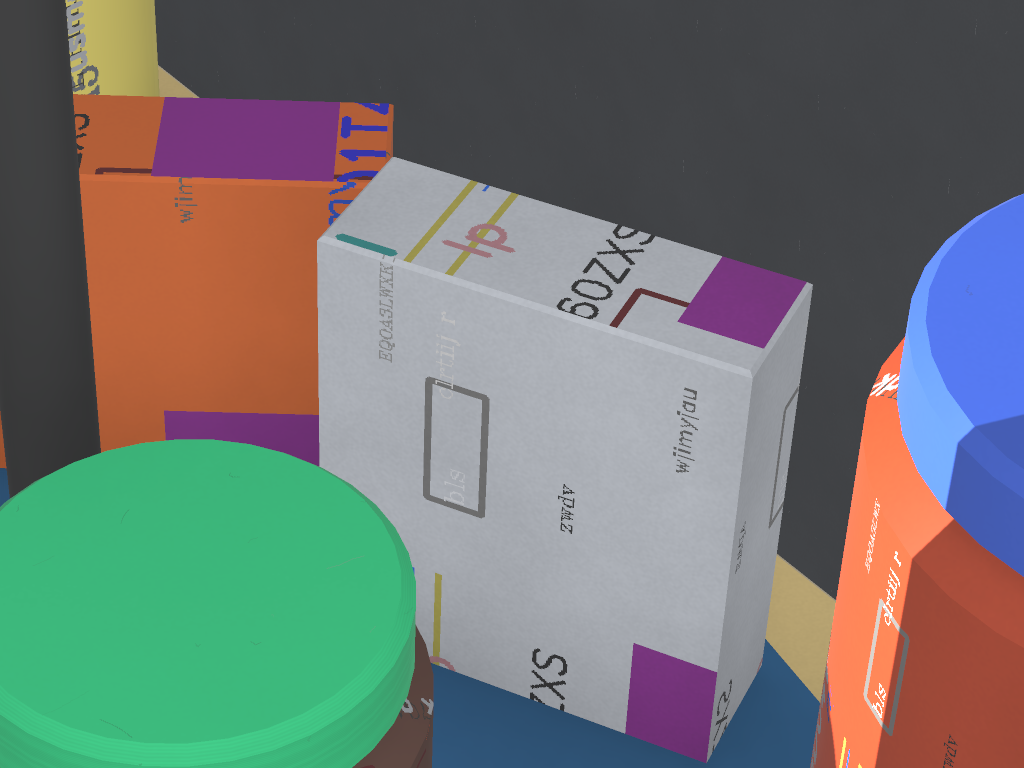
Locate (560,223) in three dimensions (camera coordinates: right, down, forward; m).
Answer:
(0.008, -0.026, 0.447)

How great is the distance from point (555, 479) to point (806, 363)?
21.75 inches

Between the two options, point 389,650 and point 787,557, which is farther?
point 787,557

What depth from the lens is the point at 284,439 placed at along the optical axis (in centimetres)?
52.2

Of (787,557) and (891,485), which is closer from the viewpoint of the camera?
(891,485)

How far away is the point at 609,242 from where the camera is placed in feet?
1.455

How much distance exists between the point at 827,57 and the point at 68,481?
0.581 metres

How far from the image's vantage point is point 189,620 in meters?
0.355

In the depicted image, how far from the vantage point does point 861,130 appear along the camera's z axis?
91.8 centimetres

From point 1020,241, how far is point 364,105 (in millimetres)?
177

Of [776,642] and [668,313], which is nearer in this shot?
[668,313]

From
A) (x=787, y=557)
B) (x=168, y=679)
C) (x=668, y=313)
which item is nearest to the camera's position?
(x=168, y=679)

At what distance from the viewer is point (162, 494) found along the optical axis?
1.225 feet

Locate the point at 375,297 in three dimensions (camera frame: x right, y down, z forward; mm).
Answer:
(-22, -14, 444)

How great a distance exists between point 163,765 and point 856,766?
0.314 ft

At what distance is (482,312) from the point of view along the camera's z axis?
0.436m

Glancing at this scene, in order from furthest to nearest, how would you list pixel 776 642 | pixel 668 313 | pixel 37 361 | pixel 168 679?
pixel 776 642, pixel 668 313, pixel 37 361, pixel 168 679

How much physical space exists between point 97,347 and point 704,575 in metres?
0.130

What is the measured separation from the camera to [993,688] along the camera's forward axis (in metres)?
0.335

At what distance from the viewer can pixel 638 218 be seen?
104.1cm

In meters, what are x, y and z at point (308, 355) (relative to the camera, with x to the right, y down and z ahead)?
(-0.038, -0.005, 0.509)

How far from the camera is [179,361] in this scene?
1.673ft

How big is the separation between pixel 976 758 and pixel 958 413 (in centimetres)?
4.5
